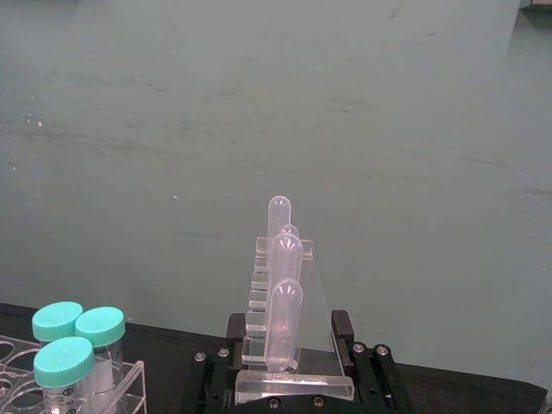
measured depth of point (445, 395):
36.7 centimetres.
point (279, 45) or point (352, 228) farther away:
Point (352, 228).
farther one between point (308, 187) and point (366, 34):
Point (308, 187).
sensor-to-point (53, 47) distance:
70.1 centimetres.
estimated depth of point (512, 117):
62.8 centimetres.
